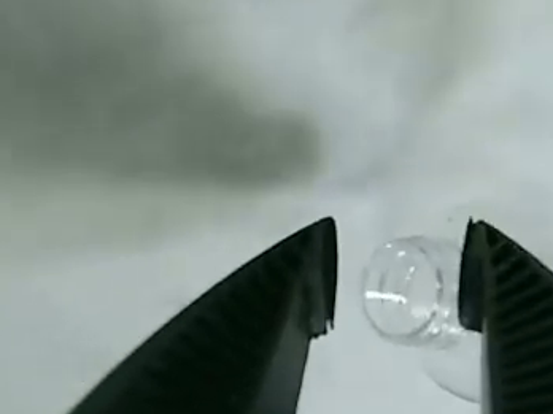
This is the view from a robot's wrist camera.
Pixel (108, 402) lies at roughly ten centimetres from the camera.
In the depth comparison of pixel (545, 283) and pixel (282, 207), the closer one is pixel (545, 283).
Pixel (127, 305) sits sixteen centimetres from the camera.
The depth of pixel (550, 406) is nine centimetres.
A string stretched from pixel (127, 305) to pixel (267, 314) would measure five centimetres.
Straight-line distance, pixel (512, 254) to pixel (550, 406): four centimetres.
